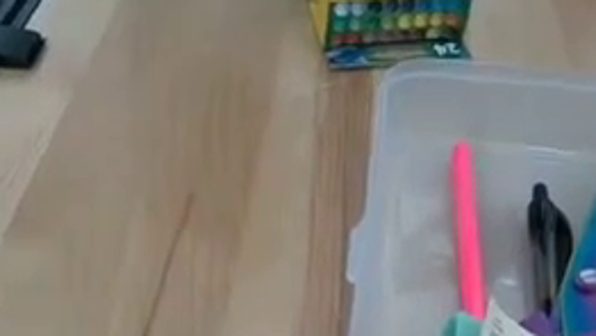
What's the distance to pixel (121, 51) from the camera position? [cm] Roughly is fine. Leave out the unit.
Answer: 37
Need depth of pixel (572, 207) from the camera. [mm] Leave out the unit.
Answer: 307
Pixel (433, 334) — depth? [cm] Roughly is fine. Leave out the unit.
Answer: 26
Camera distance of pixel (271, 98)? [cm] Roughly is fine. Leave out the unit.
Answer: 35
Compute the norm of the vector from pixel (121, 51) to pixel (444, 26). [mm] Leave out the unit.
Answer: 161
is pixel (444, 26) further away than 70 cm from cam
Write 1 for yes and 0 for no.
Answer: 0
